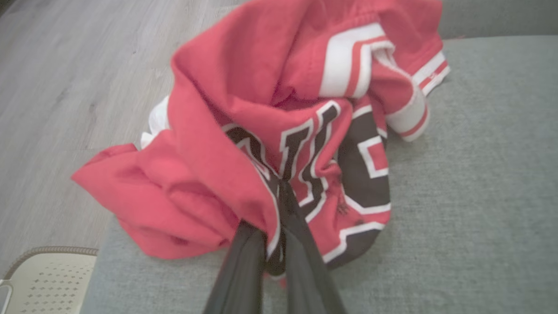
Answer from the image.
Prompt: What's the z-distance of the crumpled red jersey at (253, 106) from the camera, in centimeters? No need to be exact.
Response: 8 centimeters

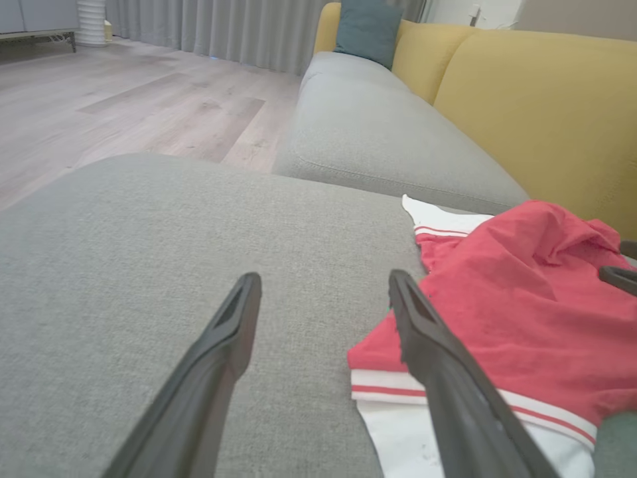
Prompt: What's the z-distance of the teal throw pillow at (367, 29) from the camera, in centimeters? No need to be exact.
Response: 238 centimeters

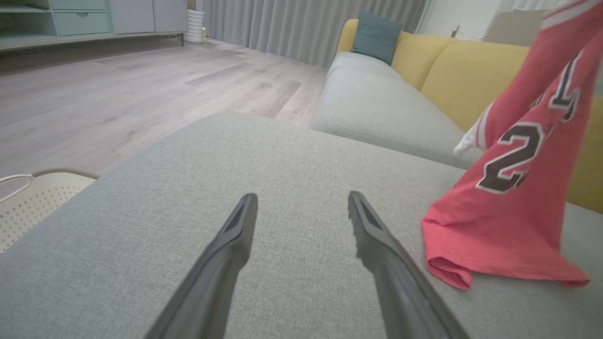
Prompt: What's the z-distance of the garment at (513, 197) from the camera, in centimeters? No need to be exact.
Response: 26 centimeters

